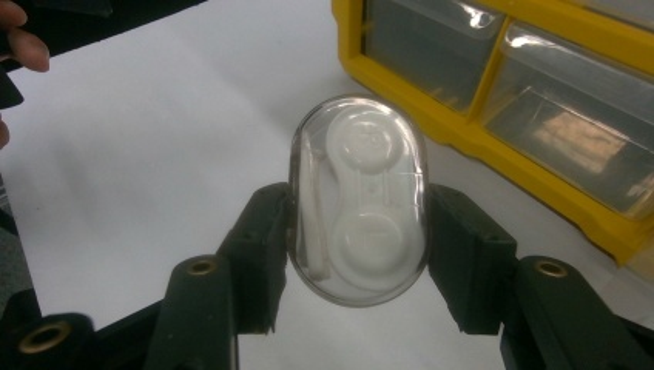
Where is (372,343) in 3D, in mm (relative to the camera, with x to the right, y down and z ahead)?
(26, 89, 188)

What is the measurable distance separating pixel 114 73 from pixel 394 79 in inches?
11.00

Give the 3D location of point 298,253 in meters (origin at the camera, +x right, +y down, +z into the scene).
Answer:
(-0.007, 0.017, 0.082)

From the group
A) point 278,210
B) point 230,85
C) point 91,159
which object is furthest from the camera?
point 230,85

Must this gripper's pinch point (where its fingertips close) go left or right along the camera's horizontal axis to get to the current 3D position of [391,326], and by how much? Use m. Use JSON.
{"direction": "right", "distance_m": 0.028}

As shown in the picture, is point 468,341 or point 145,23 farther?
point 145,23

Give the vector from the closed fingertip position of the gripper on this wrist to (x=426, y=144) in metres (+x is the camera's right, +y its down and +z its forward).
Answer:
(0.072, -0.040, 0.159)

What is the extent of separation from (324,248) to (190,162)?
22.1 centimetres

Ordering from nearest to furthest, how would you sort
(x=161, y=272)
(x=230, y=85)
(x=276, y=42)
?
(x=161, y=272) → (x=230, y=85) → (x=276, y=42)

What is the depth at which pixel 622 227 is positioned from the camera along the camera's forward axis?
0.196m

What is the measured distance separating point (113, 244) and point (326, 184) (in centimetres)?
21.3

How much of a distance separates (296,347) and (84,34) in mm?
410

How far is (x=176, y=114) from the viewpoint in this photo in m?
0.302

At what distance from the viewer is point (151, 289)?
0.212m

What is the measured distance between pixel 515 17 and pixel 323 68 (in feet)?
0.616

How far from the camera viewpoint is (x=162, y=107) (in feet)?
1.013

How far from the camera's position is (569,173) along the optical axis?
21.3 centimetres

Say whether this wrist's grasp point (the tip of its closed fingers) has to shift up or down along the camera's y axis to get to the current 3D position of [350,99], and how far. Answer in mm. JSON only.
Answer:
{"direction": "up", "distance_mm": 30}

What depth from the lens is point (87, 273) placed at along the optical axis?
0.220 metres

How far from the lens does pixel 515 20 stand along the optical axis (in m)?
0.181

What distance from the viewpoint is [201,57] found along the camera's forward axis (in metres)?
0.350

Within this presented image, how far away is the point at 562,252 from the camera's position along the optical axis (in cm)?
21.5

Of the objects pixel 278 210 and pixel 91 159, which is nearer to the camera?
pixel 278 210

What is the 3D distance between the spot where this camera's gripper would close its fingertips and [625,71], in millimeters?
150

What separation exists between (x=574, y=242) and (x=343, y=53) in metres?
0.231

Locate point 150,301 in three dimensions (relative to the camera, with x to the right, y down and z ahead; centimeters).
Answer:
(-11.0, 7.3, 20.7)

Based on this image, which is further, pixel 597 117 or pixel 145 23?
pixel 145 23
